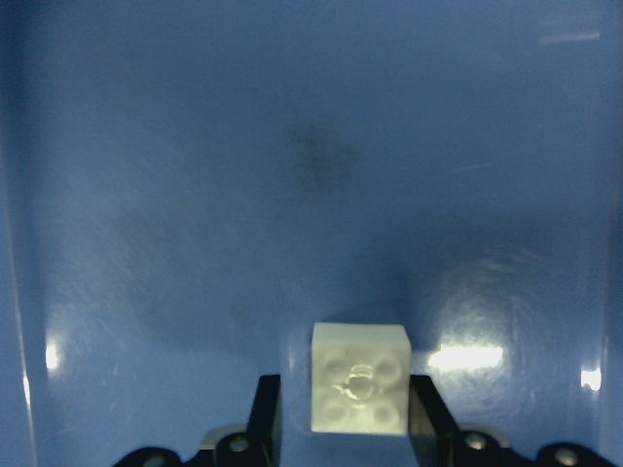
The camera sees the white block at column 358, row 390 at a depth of 14.5 cm.
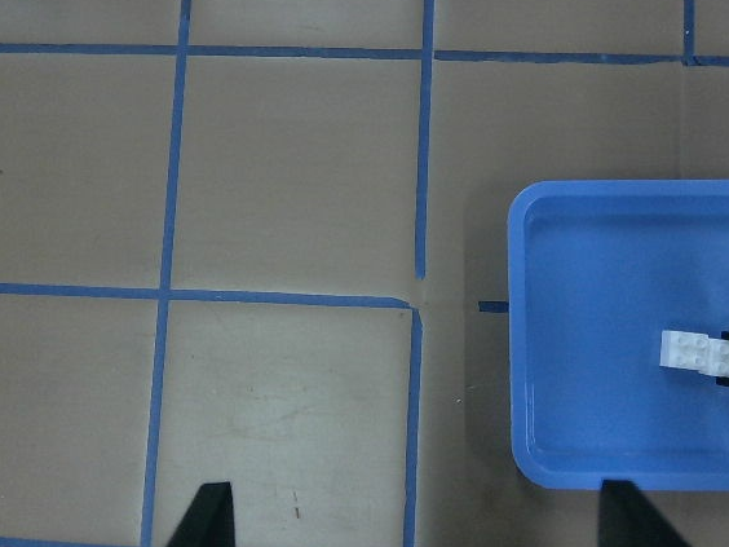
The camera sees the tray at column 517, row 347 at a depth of 51.4 cm.
